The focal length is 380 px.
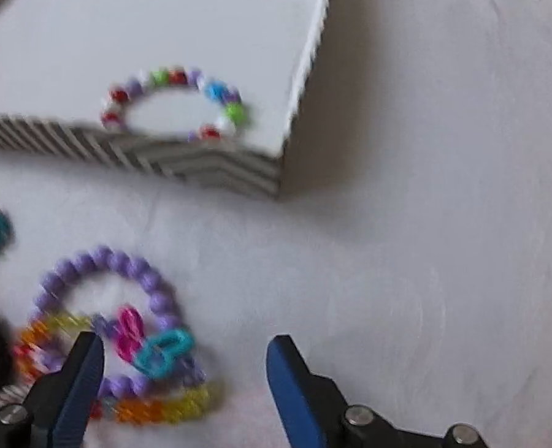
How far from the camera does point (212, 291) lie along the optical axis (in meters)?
0.151

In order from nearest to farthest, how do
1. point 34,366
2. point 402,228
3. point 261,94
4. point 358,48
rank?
point 34,366 → point 402,228 → point 261,94 → point 358,48

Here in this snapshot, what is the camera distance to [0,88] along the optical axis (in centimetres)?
20.1

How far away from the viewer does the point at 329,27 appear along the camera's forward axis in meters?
0.221

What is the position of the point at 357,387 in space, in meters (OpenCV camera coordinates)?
(0.035, 0.063, 0.138)

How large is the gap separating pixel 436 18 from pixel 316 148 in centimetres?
16.8

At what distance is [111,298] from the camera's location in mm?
147

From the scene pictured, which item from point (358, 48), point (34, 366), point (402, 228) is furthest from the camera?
point (358, 48)

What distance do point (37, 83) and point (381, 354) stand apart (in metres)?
0.254

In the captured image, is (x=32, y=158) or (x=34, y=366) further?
(x=32, y=158)

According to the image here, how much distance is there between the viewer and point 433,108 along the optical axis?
0.644ft

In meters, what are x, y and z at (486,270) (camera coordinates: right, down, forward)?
(0.103, 0.020, 0.160)

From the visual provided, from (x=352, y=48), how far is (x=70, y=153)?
17.5 centimetres

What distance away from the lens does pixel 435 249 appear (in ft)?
0.533

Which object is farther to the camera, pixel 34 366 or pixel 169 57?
pixel 169 57

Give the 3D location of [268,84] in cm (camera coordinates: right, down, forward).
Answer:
(-0.1, -7.6, 19.7)

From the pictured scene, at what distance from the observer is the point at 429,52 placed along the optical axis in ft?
0.713

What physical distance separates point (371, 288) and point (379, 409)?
0.050 m

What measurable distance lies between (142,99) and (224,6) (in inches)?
3.94

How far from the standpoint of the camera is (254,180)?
15.3cm

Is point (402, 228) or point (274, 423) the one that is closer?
point (274, 423)

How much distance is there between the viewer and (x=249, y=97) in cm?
19.2

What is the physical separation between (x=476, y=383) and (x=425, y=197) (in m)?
0.088
